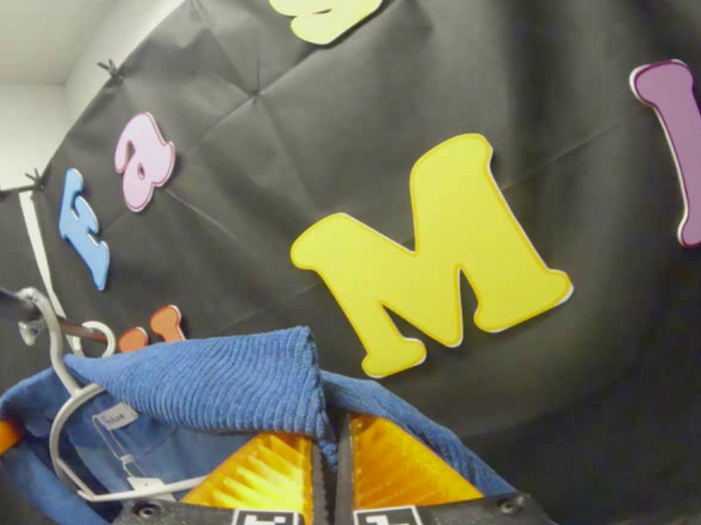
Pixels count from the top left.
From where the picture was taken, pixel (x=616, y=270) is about 17.5 in away.
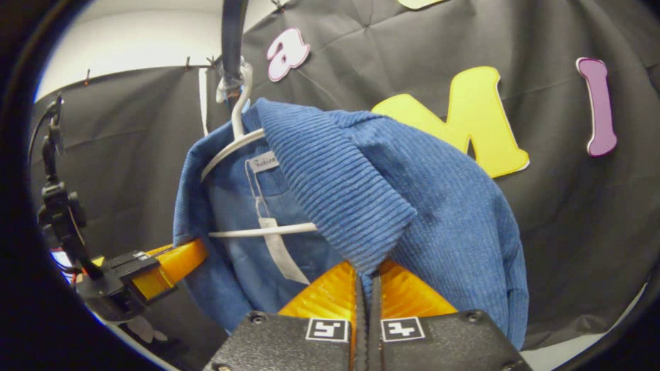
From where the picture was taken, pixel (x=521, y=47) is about 12.5 in away.
